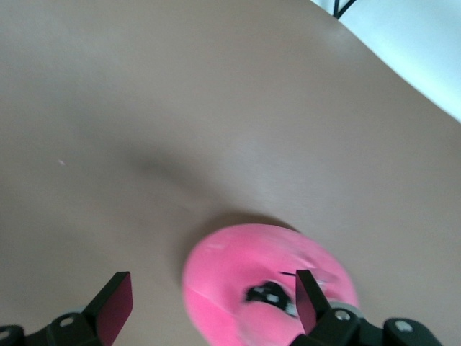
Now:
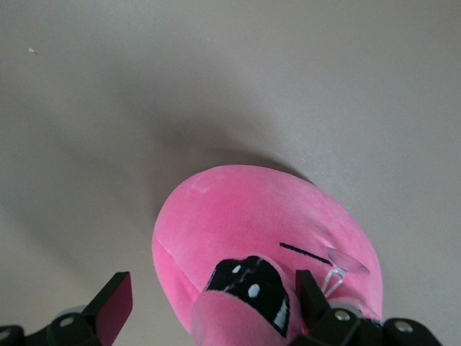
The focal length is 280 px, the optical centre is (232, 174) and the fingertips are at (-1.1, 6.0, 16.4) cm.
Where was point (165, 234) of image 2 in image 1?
[197, 284]
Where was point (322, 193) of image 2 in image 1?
[300, 235]
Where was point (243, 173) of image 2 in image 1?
[243, 230]
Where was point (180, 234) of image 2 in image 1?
[210, 281]
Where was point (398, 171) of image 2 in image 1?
[352, 211]
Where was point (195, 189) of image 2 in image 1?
[212, 247]
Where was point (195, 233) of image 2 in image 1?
[222, 277]
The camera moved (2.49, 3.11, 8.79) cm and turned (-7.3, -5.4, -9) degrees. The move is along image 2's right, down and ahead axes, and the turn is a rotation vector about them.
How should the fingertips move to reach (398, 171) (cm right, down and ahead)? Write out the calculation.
In image 1: (352, 211)
Lens distortion: small
Corrected for the turn = (352, 211) rotated by (7.3, 5.4, 9) degrees = (378, 197)
Parallax in y = 197 - 171 = 26 px
Pixels from centre = 197 - 174 = 23 px
Depth = (focal length · move down - pixels from centre · move ahead) / parallax = (280 · 3.11 - 23 · 8.79) / 26 = (870.8 - 202.17) / 26 = 668.63 / 26 = 25.7 cm
Right of the camera ≈ 15.5 cm
Down from the camera ≈ -0.3 cm
From the fingertips = (right, down, depth) - fingertips = (15.5, -0.3, 25.7) - (-1.1, 6.0, 16.4) = (16.6, -6.3, 9.3) cm
Would closing now pinch that exact spot? no
